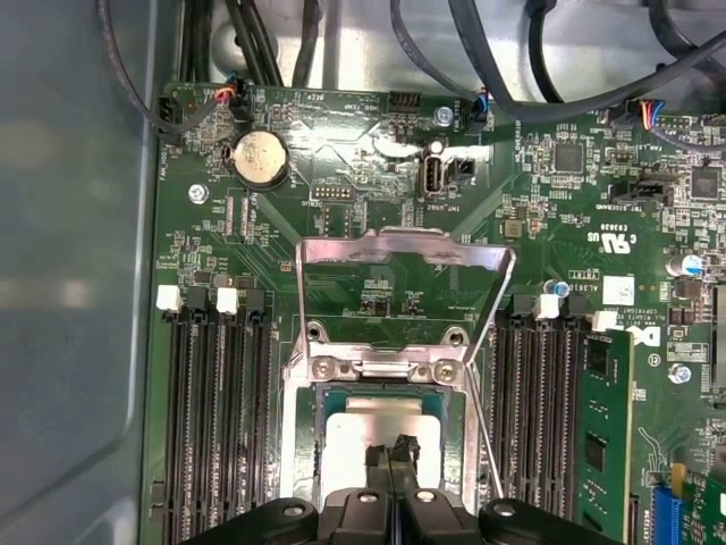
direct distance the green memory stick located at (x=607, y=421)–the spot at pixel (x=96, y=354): 17.3 cm.
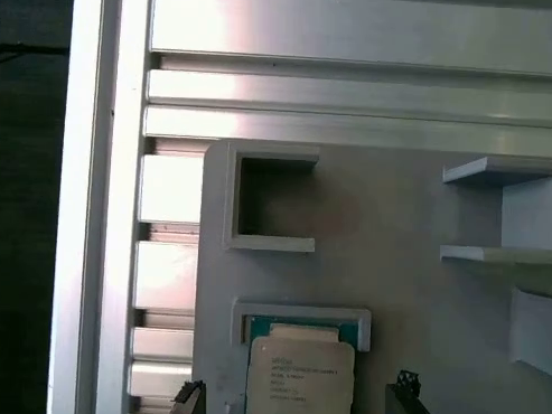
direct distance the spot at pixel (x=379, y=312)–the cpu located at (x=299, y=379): 4.7 cm.
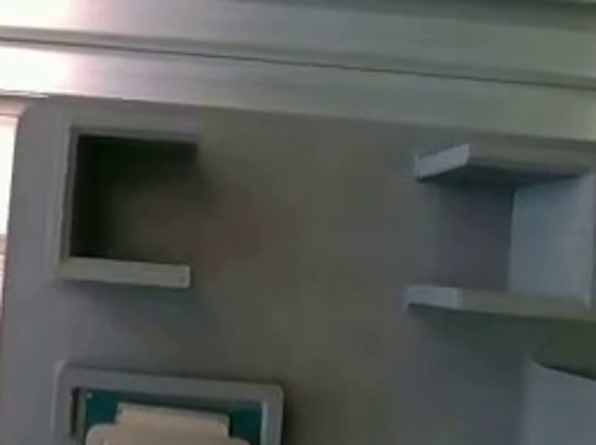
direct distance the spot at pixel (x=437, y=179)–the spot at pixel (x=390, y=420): 6.5 cm.
